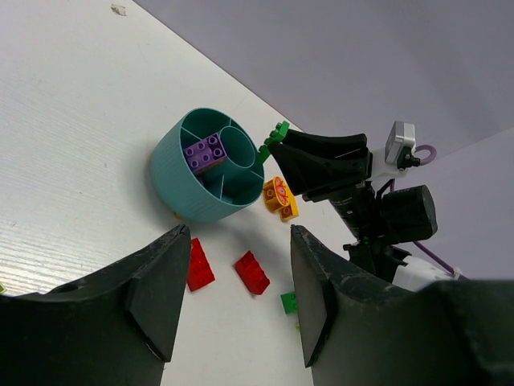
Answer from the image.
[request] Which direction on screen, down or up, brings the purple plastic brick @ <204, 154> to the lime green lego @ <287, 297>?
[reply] down
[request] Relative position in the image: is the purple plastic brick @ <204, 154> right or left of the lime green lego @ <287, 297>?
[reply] left
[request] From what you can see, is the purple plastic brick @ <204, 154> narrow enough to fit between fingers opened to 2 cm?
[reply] No.
